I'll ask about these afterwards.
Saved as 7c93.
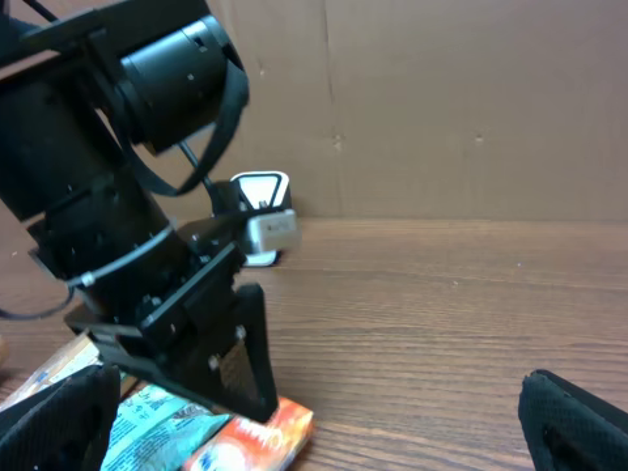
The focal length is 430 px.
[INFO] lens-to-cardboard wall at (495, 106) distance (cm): 54
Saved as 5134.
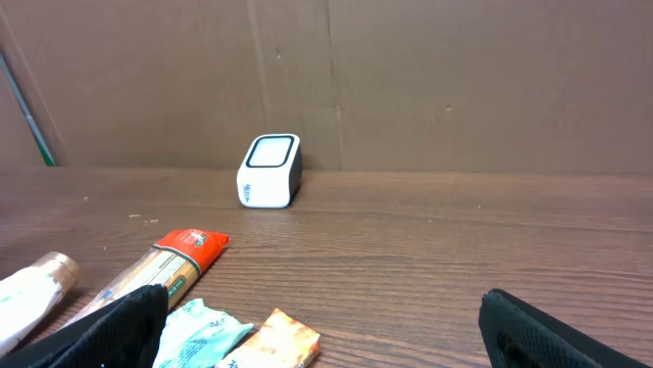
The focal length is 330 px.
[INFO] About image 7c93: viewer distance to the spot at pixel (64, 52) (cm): 17
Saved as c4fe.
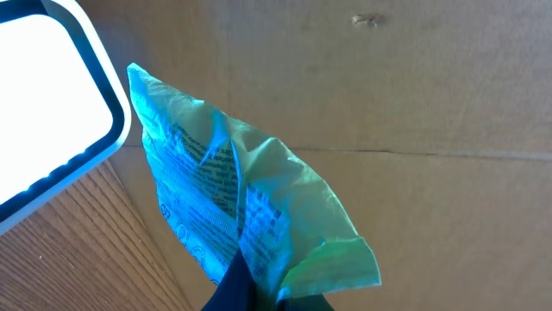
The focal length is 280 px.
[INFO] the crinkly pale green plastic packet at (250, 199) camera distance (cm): 7
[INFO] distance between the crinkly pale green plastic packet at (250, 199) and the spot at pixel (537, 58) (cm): 21
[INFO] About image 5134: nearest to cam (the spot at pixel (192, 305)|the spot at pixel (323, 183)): spot at pixel (192, 305)
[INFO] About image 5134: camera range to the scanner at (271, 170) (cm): 54
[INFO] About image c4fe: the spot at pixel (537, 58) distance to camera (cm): 18
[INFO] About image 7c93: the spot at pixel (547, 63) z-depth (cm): 50
